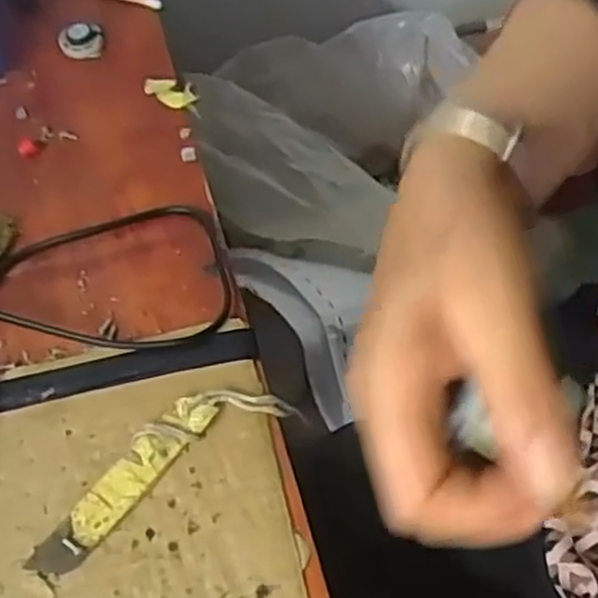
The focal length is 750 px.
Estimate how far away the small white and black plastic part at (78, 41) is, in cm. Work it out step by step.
Edges: (57, 41), (105, 41)
Real span ~ 2.9 cm
Span in the image = 105 - 57 = 48 px
Distance = focal length * real span / span in the image = 750 * 2.9 / 48 = 45.3 cm
